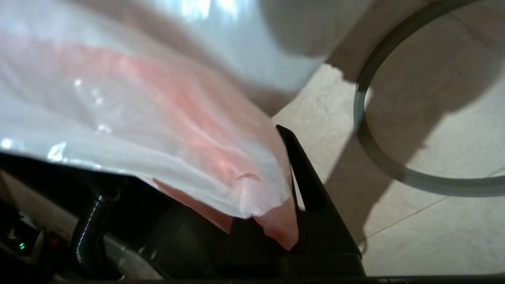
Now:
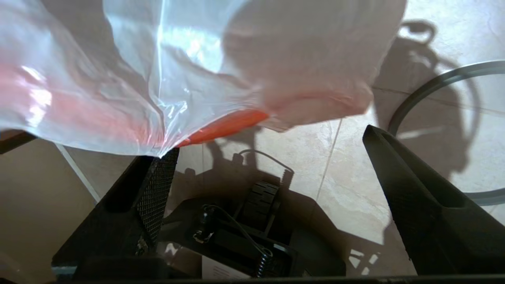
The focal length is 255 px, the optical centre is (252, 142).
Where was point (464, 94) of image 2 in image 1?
out of view
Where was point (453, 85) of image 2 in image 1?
out of view
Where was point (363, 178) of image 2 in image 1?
[308, 123]
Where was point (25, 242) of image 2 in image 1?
out of view
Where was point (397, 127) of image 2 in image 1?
[385, 56]
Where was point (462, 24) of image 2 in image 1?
out of view
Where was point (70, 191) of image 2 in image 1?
out of view
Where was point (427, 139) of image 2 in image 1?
[417, 87]
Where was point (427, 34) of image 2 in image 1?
out of view
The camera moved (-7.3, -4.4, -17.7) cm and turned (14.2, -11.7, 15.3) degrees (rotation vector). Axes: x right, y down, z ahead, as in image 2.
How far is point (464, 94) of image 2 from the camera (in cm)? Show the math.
Same point in image 1: out of view, so can't triangulate
Estimated depth ≈ 38.4 cm
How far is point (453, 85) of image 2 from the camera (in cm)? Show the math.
Same point in image 1: out of view, so can't triangulate
Estimated depth ≈ 38.4 cm
